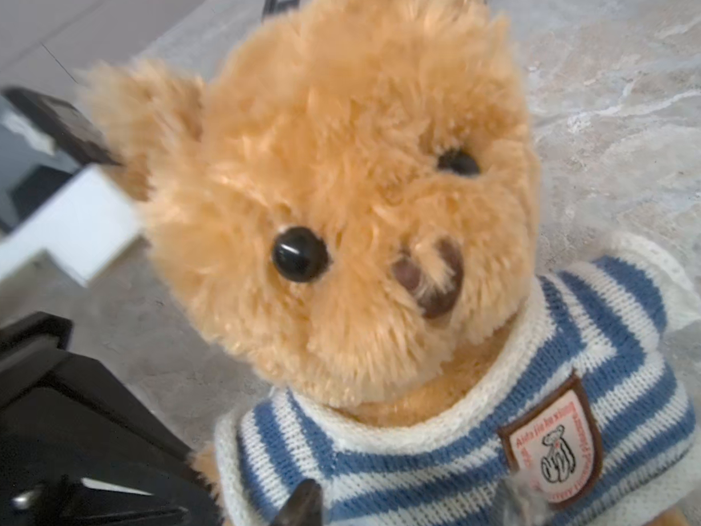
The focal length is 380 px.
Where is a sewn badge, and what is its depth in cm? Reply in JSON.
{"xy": [551, 441], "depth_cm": 12.3}
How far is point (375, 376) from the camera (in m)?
0.097
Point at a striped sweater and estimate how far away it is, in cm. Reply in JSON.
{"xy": [406, 481], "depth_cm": 12.4}
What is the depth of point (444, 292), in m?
0.093
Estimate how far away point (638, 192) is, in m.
0.276
